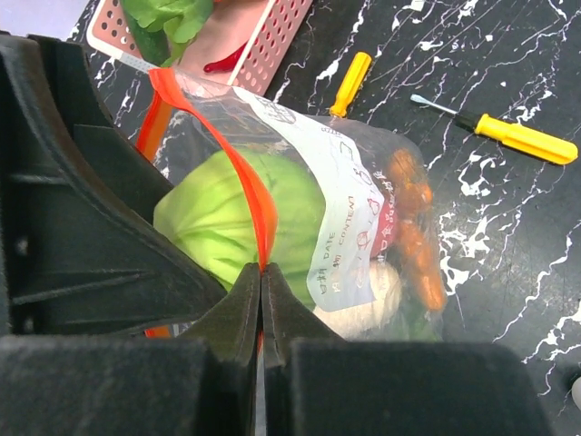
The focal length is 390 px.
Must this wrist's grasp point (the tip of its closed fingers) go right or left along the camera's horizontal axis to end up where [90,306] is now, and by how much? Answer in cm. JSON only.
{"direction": "left", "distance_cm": 6.2}

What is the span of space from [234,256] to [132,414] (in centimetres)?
12.8

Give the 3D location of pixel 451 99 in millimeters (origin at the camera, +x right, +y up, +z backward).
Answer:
(156, 115, -393)

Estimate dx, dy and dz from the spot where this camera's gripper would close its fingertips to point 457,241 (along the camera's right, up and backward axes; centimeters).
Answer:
(16.7, -0.1, -22.8)

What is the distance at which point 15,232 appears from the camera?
117 mm

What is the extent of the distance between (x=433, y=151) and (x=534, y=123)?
8.8cm

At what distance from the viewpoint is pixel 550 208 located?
1.174ft

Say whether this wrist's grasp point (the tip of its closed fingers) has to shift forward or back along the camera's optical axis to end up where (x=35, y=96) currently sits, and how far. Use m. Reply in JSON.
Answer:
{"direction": "back", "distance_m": 0.046}

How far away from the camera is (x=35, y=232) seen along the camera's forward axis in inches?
4.77

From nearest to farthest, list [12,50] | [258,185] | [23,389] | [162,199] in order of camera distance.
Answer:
[23,389] < [12,50] < [258,185] < [162,199]

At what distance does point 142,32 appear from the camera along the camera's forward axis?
0.421 meters

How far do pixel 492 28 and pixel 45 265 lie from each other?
0.429 meters

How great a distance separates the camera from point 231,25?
0.468m

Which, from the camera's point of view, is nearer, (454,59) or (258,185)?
(258,185)

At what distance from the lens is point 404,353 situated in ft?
0.113

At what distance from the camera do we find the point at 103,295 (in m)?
0.140

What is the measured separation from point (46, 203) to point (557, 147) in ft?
1.261

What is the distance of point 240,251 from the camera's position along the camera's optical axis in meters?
0.158

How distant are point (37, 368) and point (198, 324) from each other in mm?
57

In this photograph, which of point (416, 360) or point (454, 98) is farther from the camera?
point (454, 98)

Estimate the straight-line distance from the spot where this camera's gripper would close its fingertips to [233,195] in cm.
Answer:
3.5

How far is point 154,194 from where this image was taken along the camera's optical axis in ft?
0.697

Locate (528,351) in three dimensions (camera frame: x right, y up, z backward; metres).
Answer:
(0.206, -0.116, -0.351)

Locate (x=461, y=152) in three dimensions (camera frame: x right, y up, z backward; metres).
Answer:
(0.162, 0.063, -0.385)

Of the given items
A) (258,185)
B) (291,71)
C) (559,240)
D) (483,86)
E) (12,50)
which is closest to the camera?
(12,50)

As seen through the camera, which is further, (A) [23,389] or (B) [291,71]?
(B) [291,71]

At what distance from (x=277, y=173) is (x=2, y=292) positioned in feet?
0.346
